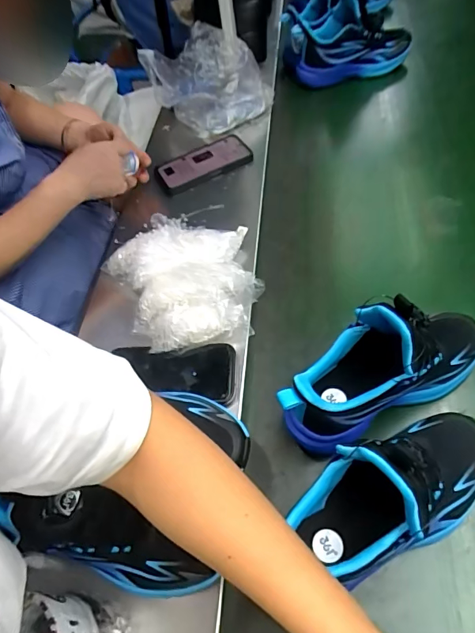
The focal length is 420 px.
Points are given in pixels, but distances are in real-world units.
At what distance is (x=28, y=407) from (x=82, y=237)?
60.5 centimetres

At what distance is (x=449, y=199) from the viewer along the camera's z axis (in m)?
0.65

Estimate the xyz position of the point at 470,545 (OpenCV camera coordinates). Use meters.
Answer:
(0.217, 0.214, 0.392)

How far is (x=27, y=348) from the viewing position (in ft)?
0.74

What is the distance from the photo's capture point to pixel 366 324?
16.66 inches

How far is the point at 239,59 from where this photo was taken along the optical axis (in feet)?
2.61

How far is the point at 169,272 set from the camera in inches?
21.31

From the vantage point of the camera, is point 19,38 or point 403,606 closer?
point 403,606

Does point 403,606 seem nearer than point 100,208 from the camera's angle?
Yes

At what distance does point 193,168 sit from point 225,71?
7.49 inches

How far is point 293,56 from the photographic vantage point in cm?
88.3

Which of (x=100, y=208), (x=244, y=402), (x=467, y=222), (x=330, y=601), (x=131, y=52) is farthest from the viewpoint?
(x=131, y=52)

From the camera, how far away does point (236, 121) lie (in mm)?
811

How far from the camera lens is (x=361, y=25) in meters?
0.85

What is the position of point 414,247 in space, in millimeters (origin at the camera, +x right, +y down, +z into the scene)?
(261, -103, 621)

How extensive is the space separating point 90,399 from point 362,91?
0.90 m

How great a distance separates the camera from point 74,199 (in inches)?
22.48

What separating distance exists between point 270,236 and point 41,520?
50.2 centimetres

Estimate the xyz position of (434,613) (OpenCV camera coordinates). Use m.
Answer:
(0.173, 0.260, 0.368)

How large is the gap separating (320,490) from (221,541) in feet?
0.44

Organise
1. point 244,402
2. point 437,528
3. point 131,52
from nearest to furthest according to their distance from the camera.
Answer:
point 437,528, point 244,402, point 131,52

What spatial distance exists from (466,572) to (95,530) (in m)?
0.33

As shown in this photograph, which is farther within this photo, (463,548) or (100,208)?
(100,208)
